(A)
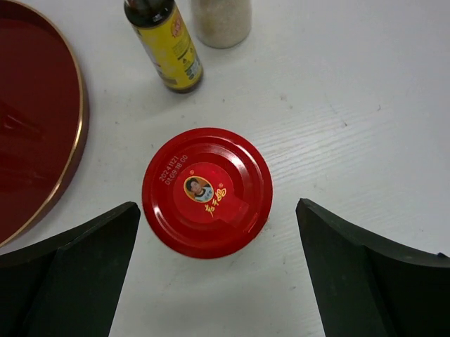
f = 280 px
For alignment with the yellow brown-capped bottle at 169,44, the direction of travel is left.
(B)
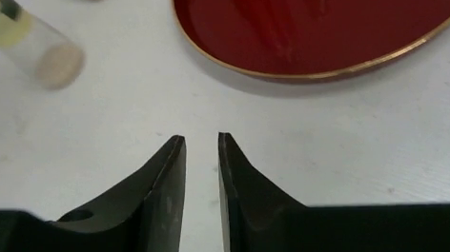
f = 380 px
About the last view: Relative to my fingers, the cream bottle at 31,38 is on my left.
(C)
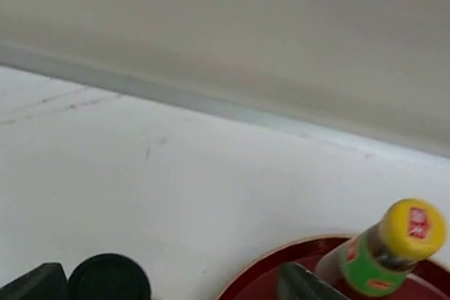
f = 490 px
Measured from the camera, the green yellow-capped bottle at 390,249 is 0.269m away.
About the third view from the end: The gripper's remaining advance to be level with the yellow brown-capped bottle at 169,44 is 0.133m.
